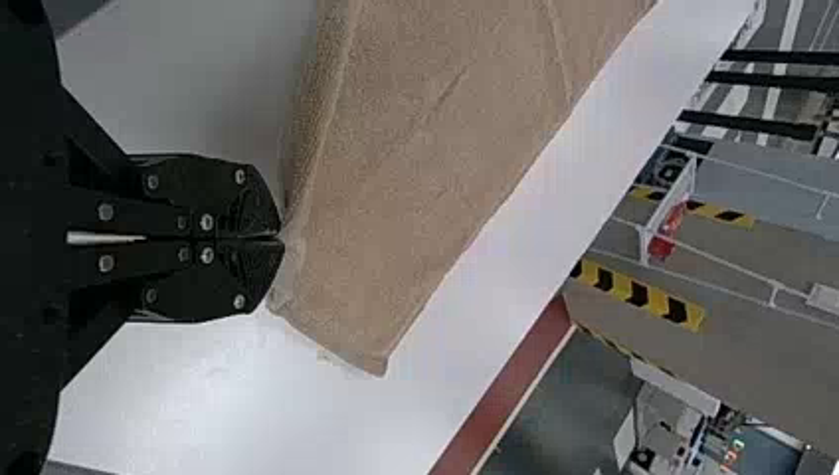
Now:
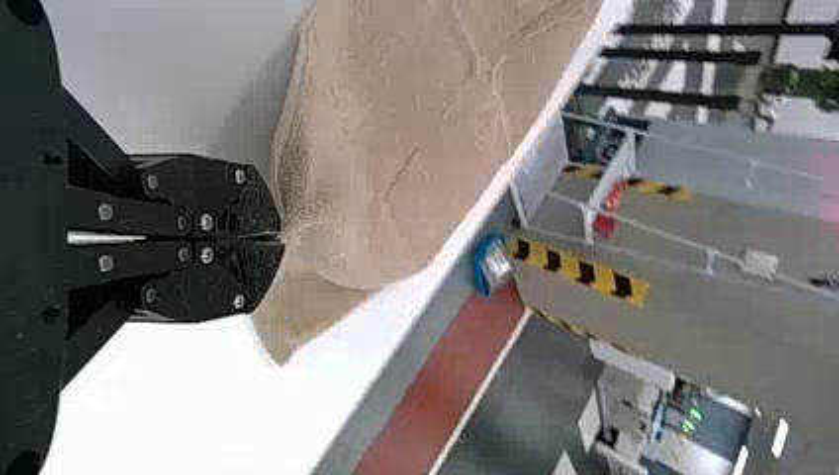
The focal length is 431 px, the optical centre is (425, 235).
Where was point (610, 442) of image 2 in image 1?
[644, 463]
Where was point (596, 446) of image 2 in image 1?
[629, 465]
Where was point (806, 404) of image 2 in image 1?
out of view
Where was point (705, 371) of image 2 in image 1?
[762, 408]
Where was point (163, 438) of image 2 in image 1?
[336, 449]
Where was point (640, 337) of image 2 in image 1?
[690, 363]
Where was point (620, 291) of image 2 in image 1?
[674, 316]
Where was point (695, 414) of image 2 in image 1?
[738, 442]
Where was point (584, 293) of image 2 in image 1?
[635, 314]
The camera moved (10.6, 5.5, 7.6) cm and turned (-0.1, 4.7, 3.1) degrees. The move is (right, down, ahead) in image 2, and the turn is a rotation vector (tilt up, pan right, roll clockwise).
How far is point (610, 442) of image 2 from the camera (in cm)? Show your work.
Same point in image 1: (644, 463)
Lens distortion: small
Corrected for the turn = (644, 463) rotated by (0.1, -4.7, -3.1) degrees = (612, 443)
Parallax in x = 612 − 610 = 2 px, too small to triangulate
Depth ≈ 799.9 cm
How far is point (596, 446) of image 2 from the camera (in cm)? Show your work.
Same point in image 1: (629, 465)
Lens distortion: small
Corrected for the turn = (629, 465) rotated by (0.1, -4.7, -3.1) degrees = (599, 446)
Parallax in x = 599 − 596 = 3 px, too small to triangulate
Depth ≈ 795.7 cm
